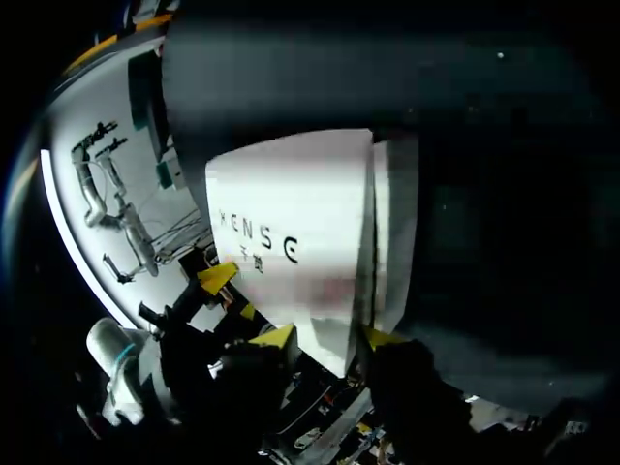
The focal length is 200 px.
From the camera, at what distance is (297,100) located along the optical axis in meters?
0.115

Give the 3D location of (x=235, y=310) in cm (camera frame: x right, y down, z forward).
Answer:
(-9.9, 7.0, 20.6)

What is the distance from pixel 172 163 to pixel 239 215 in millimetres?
2700

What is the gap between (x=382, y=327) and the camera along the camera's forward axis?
11.8 centimetres

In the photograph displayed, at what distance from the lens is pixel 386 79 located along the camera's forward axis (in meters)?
0.073

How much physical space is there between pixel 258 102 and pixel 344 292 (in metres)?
0.171

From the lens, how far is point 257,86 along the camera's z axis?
12.7 cm

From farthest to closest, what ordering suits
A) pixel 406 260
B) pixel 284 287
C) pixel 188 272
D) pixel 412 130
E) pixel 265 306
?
pixel 188 272
pixel 265 306
pixel 284 287
pixel 406 260
pixel 412 130

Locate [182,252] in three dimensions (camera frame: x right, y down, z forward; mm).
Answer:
(-1290, 34, 1529)

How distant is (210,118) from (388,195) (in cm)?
28.3

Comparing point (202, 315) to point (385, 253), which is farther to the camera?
point (202, 315)

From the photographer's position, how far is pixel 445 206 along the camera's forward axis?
0.305ft

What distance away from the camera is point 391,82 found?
7.2 centimetres

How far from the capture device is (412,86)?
0.067 metres

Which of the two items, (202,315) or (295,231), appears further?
(202,315)

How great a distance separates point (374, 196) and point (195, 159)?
434mm

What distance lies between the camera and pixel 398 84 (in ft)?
0.232

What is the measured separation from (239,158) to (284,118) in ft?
0.155

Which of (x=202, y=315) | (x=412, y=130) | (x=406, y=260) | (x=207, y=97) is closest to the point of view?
(x=412, y=130)

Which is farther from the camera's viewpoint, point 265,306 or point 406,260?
point 265,306

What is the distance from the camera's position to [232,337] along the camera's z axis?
0.657 ft

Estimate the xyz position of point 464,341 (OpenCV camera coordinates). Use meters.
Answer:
(0.117, 0.077, 0.126)

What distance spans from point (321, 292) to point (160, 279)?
345.2 centimetres
